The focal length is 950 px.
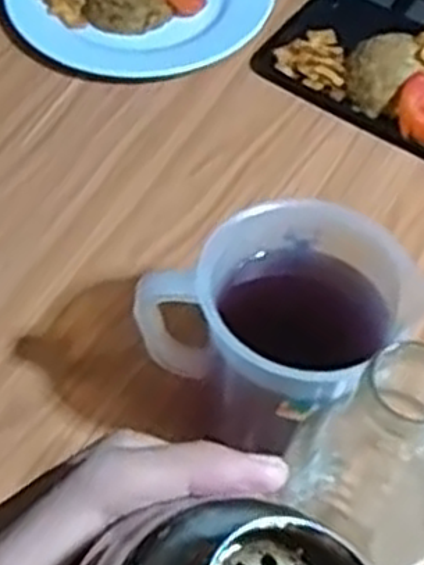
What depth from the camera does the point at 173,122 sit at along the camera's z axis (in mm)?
829

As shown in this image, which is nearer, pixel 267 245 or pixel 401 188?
pixel 267 245

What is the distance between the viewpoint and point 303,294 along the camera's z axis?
2.005 feet

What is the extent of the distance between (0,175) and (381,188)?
0.316 metres

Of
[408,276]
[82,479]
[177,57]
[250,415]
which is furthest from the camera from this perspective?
[177,57]

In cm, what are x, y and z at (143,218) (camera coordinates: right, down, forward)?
(-5.5, -5.2, 76.6)

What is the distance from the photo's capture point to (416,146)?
2.658 ft

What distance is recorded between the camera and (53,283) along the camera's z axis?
0.725 m

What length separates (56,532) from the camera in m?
0.243

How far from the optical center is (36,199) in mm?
770

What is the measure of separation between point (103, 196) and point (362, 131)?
23.1 cm

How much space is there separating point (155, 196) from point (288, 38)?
21.5 cm

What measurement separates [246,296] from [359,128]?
0.904 ft

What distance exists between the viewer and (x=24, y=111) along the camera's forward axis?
826 mm

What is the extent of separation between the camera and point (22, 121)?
820 millimetres

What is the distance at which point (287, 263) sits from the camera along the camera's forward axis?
1.962ft

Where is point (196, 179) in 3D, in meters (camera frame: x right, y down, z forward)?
(-0.013, -0.086, 0.793)

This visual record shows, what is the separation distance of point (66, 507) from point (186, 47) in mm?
692

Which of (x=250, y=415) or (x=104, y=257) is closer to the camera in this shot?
(x=250, y=415)

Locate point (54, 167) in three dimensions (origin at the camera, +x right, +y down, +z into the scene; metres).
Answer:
(-0.132, -0.097, 0.791)

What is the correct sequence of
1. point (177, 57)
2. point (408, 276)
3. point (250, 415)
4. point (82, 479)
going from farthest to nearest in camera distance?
1. point (177, 57)
2. point (250, 415)
3. point (408, 276)
4. point (82, 479)

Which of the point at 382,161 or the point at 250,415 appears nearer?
the point at 250,415

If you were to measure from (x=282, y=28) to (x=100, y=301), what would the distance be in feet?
1.108
